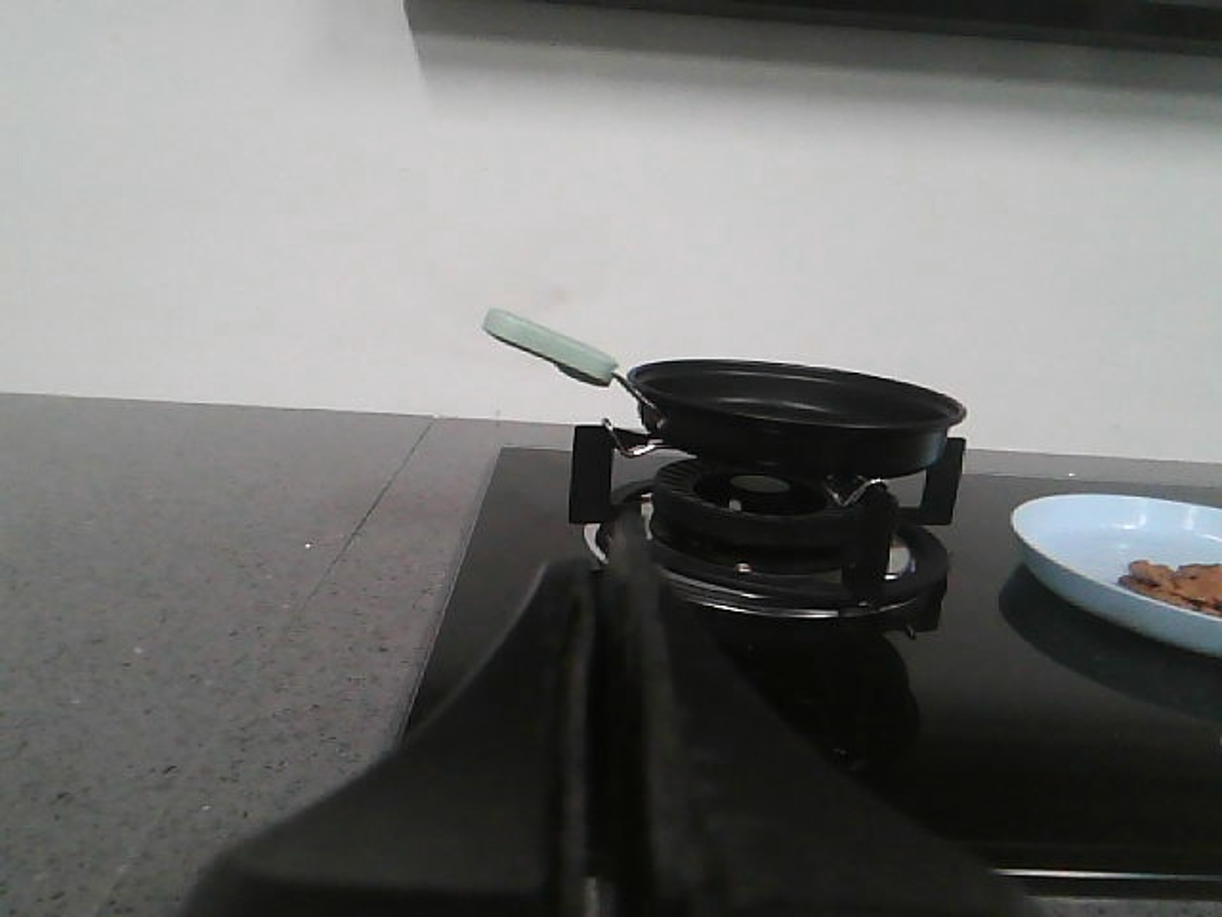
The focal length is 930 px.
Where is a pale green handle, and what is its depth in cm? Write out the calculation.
Location: (575, 358)
Endpoints: (486, 319), (613, 375)
Size in the image = sqrt((613 - 486)**2 + (375 - 319)**2) = 139 px
True size ~ 6.3 cm
Distance from the camera = focal length * true size / size in the image = 930 * 6.3 / 139 = 42.2 cm
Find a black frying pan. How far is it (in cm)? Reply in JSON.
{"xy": [736, 430], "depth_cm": 40.0}
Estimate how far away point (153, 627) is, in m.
0.375
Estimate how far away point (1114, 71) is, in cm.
69.5
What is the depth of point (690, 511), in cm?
44.3
